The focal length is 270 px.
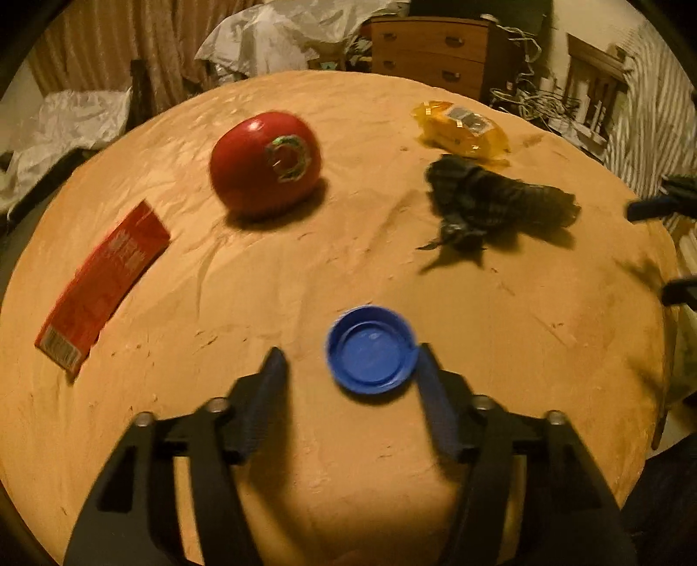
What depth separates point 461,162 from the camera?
127 millimetres

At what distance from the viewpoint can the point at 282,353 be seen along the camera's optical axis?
0.107m

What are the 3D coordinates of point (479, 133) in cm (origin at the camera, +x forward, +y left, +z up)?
(18.9, -11.3, 13.7)

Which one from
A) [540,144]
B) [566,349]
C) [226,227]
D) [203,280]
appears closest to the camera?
[566,349]

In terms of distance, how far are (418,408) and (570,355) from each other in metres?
0.088

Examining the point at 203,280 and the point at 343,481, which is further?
the point at 203,280

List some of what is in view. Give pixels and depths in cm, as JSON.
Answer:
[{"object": "tan tablecloth", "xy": [304, 458], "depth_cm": 8.5}]

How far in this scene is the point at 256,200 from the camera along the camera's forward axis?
14.5cm

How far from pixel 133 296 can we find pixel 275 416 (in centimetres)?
12.7

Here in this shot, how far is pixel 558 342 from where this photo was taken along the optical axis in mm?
106

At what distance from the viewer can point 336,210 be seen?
0.554 feet

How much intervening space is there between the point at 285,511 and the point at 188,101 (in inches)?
45.14

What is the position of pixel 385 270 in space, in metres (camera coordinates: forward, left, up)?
(0.137, -0.017, 0.009)

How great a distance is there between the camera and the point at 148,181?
253 mm

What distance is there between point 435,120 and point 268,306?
216 mm

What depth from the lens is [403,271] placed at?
13.7cm

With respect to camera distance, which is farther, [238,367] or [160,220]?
[160,220]

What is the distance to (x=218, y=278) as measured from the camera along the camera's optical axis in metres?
0.138
